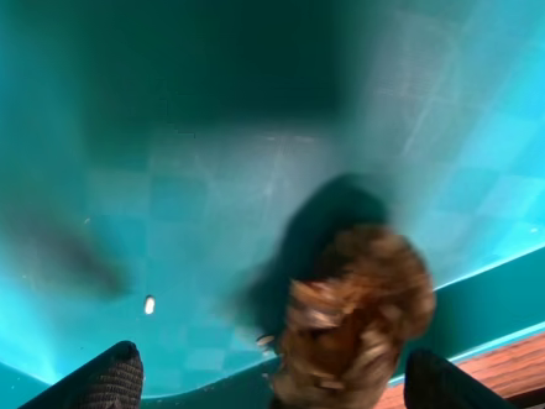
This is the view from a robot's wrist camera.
the teal tray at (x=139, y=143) sideways correction ... left by 25mm
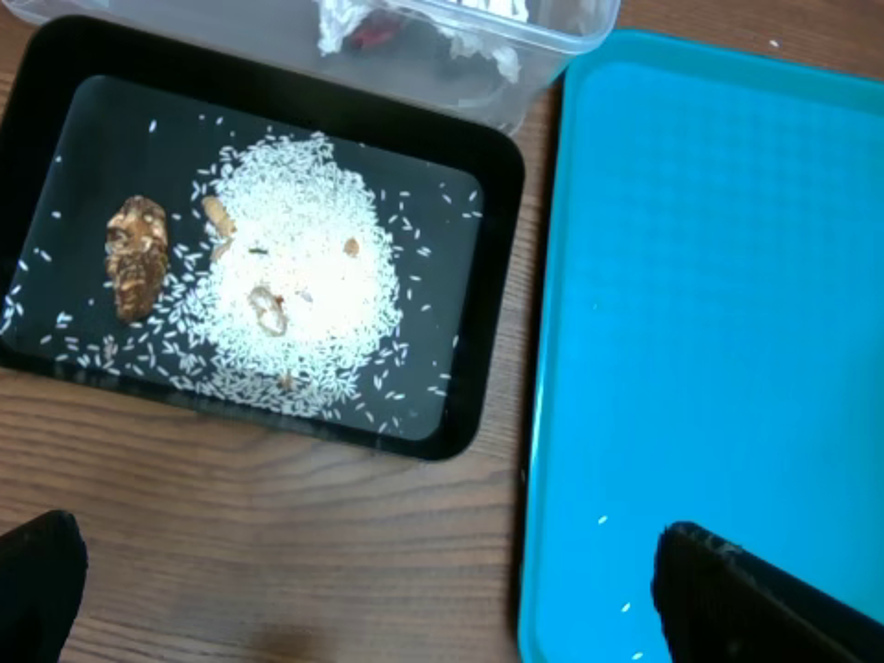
the teal tray at (x=744, y=402) sideways correction ... right by 231mm
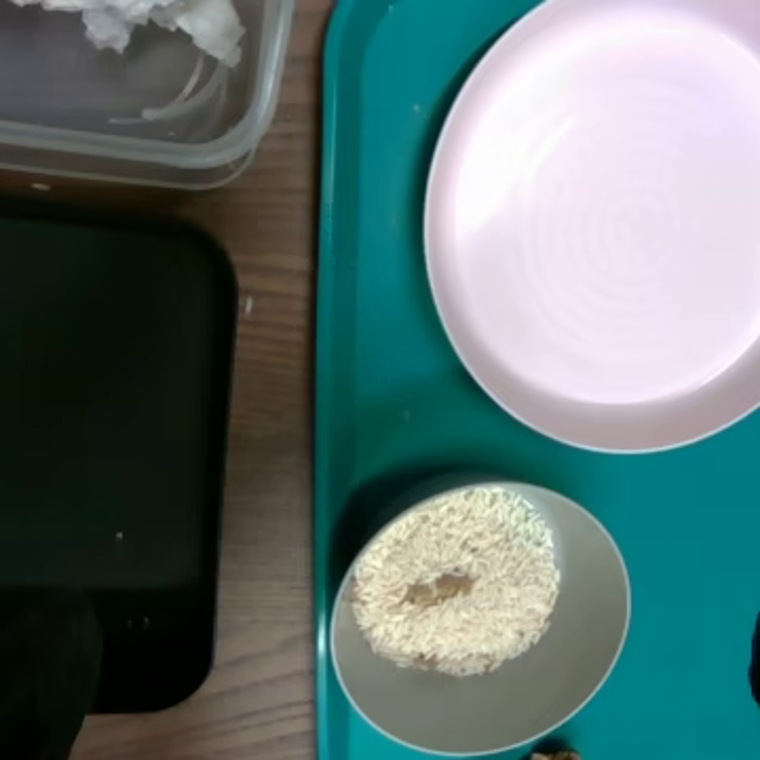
the rice sideways correction ... right by 12mm
